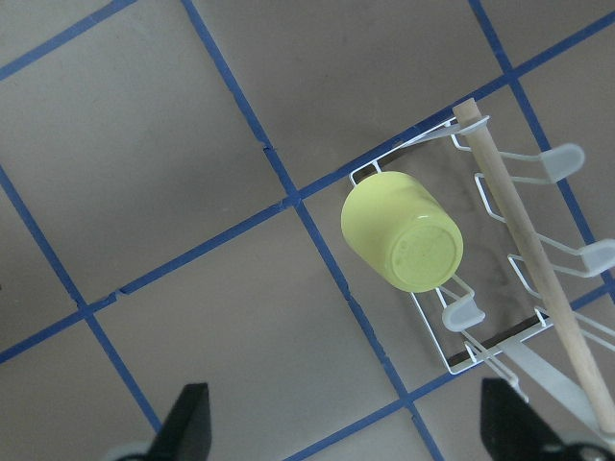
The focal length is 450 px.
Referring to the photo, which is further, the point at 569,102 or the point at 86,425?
the point at 86,425

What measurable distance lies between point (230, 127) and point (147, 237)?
137 mm

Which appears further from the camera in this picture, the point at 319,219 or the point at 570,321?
the point at 319,219

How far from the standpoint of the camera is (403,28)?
1.398 feet

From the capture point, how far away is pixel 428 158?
440 mm

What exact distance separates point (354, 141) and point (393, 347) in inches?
8.39

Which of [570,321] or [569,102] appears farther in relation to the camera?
[569,102]

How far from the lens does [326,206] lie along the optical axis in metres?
0.444

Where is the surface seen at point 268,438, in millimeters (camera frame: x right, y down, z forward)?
(-43, 219, 470)

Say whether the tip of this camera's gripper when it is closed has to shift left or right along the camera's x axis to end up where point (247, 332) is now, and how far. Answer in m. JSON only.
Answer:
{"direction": "left", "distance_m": 0.075}

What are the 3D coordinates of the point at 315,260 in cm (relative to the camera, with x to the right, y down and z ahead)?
(0.6, 3.1, 45.0)

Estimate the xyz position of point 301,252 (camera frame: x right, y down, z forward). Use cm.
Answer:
(-0.8, 2.2, 44.9)

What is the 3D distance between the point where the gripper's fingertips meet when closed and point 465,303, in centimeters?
16.5

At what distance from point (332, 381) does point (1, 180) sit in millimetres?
388

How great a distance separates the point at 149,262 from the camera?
44.8 cm

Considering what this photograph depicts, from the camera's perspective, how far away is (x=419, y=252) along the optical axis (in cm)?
29.0

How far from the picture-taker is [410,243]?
0.287 meters

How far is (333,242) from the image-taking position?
0.449m

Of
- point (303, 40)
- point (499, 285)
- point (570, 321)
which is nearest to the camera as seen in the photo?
point (570, 321)

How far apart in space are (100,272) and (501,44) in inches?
17.80

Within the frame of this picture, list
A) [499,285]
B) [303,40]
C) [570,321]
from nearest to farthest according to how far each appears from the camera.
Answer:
[570,321], [303,40], [499,285]

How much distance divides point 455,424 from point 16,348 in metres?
0.461

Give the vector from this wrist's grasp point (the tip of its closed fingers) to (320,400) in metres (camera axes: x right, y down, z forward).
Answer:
(0.000, 0.120, 0.306)

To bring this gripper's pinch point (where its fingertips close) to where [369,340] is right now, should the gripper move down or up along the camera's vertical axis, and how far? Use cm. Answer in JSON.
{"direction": "down", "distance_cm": 5.5}

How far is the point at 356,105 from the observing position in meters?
0.434

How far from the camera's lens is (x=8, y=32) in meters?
0.422

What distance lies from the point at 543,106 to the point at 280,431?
1.388ft
